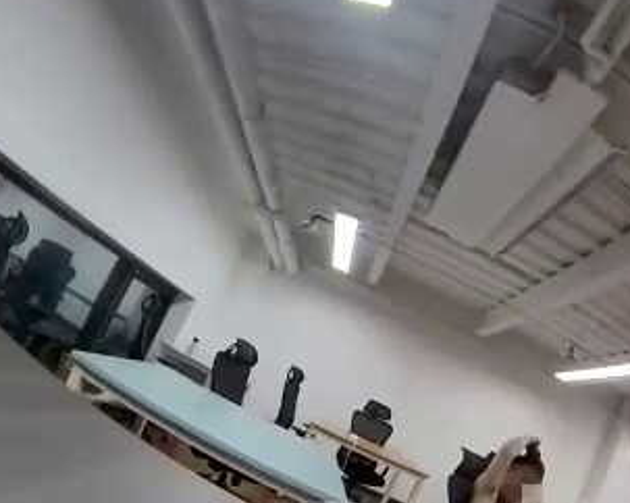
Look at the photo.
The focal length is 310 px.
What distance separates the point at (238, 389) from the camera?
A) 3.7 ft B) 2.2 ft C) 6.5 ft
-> C
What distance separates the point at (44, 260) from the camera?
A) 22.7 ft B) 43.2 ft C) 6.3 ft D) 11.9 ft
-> C
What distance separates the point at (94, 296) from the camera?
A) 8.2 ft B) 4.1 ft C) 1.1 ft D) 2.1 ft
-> A
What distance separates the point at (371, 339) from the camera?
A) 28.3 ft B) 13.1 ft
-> B
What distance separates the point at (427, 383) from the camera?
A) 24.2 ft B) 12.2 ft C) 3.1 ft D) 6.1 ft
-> B
